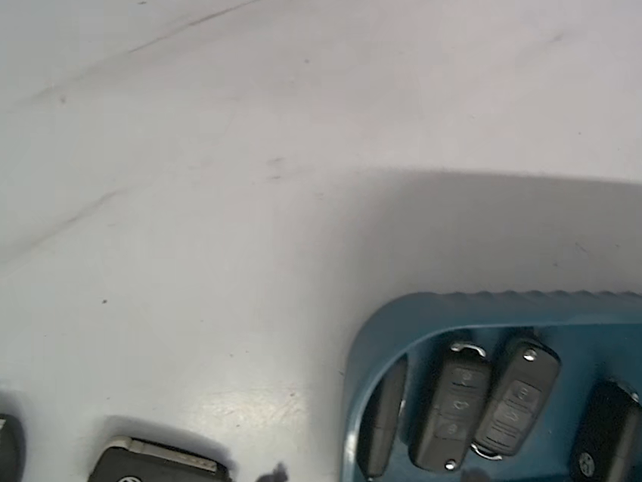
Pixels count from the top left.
Given the point at (176, 445) and the point at (144, 117), return the one closer to the camera.
Answer:
The point at (144, 117)
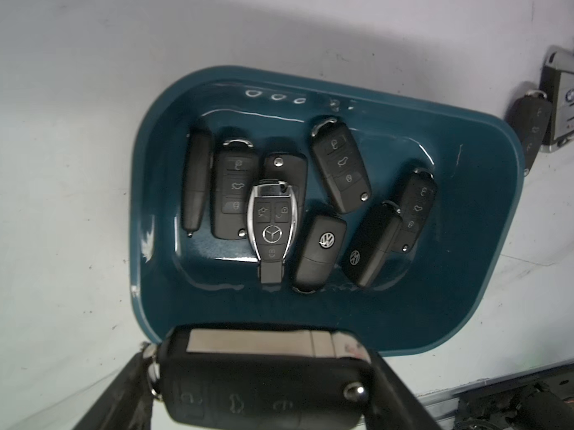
Given the point at (30, 158) and the black car key @ (261, 369), return the one closer to the camera.
Answer:
The black car key @ (261, 369)
